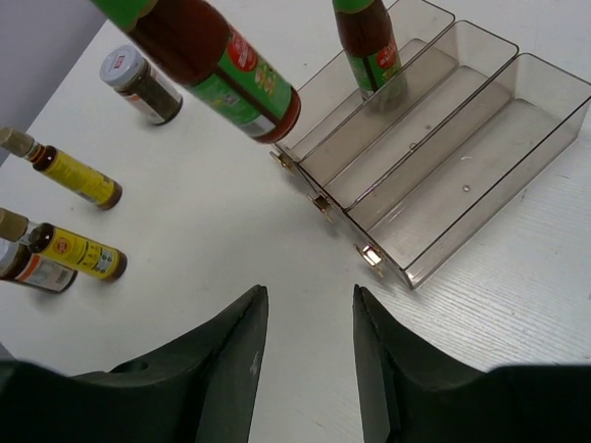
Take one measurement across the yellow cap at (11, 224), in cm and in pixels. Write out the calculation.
Physical size ≈ 2.8 cm
Endpoints: (6, 239), (15, 213)
Size in the image = sqrt((15 - 6)^2 + (239 - 213)^2) = 28 px
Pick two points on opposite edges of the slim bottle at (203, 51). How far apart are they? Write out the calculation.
Physical size ≈ 5.3 cm
Endpoints: (175, 81), (230, 24)
Size in the image = sqrt((230 - 175)^2 + (81 - 24)^2) = 79 px
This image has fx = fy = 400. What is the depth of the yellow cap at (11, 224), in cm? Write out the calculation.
Distance from the camera = focal length * physical size / size in the image = 400 * 2.8 / 28 = 40.0 cm
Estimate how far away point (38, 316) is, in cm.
54.6
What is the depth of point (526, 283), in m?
0.352
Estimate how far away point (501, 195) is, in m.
0.357
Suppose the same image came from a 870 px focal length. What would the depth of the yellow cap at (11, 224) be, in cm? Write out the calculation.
Distance from the camera = focal length * physical size / size in the image = 870 * 2.8 / 28 = 87.0 cm
